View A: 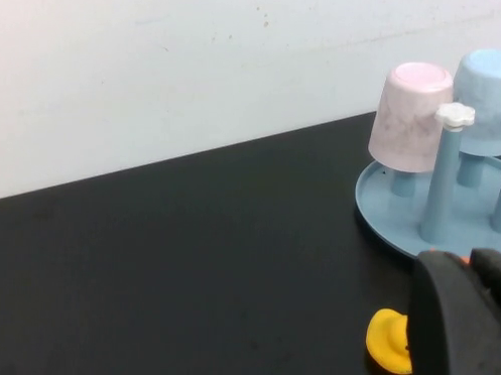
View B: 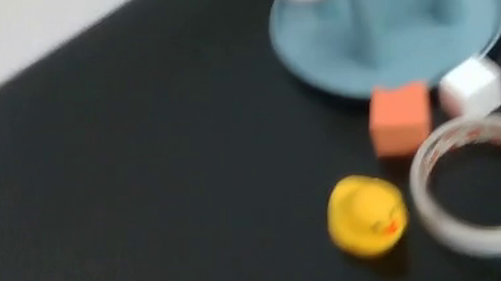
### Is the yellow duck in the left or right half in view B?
Right.

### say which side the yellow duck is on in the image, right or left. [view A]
Right.

